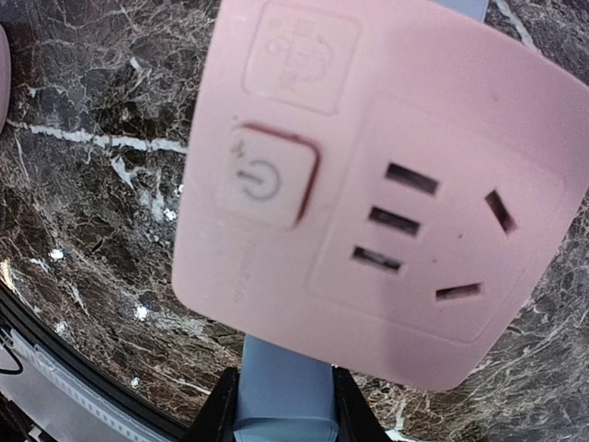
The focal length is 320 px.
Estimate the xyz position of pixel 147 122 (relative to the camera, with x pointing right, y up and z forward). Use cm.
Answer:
(-6.7, 4.8, 13.8)

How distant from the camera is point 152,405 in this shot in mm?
235

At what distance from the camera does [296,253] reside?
46mm

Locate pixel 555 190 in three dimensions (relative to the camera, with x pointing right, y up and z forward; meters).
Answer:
(0.038, 0.004, 0.033)

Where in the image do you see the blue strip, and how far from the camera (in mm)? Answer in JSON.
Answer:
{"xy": [282, 395], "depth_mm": 72}

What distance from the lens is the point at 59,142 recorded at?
6.12 inches

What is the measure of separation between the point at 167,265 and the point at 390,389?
149 millimetres

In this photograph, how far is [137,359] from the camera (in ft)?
0.69

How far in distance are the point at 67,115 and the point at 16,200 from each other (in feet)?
0.34

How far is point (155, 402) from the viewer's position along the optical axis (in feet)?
0.76

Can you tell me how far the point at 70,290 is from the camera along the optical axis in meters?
0.20

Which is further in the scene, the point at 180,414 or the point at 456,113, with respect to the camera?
the point at 180,414

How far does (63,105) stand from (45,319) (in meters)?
0.21

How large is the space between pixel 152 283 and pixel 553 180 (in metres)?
0.19

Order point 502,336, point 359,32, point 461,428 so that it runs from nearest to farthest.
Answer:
point 359,32 → point 502,336 → point 461,428

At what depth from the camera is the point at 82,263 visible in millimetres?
186

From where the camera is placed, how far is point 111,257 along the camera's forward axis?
6.91 inches
